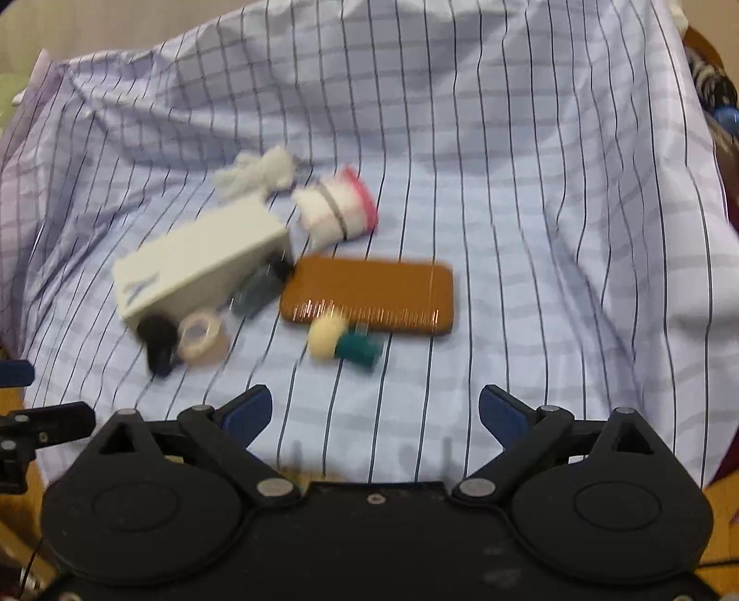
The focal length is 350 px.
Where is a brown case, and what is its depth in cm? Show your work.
Position in the image: (383, 295)
Edges: (283, 290), (453, 299)
Span in the image = √((453 − 283)² + (299 − 290)²) = 170 px
Physical span ≈ 15.1 cm
Distance from the camera = focal length × physical span ÷ span in the image = 350 × 15.1 ÷ 170 = 31.1 cm
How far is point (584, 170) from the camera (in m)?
0.33
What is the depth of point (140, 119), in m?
0.37
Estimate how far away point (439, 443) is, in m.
0.23
